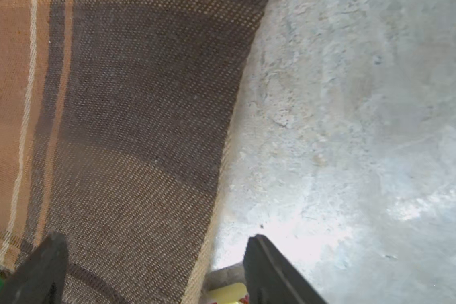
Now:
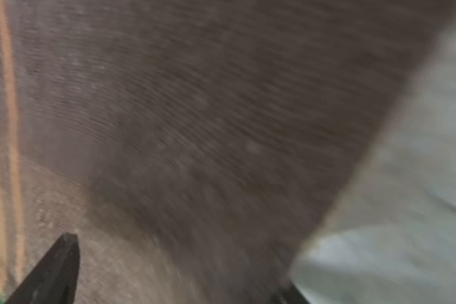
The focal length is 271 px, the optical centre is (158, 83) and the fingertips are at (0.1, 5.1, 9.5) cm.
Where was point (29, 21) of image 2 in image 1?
[87, 54]
